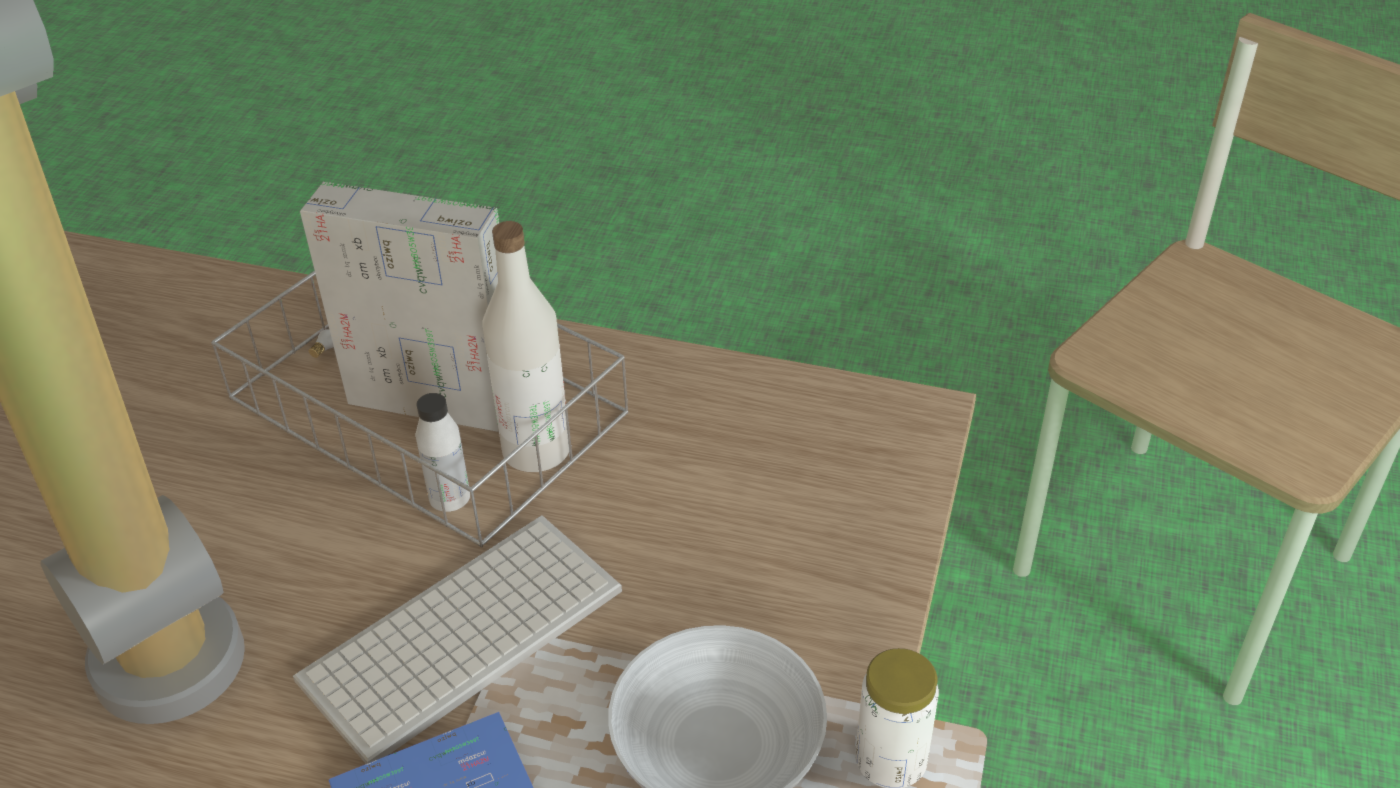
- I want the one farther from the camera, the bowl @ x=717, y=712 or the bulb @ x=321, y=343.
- The bulb.
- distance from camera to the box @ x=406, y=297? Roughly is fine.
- 1.5 m.
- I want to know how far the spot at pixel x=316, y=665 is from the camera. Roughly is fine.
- 1.4 m.
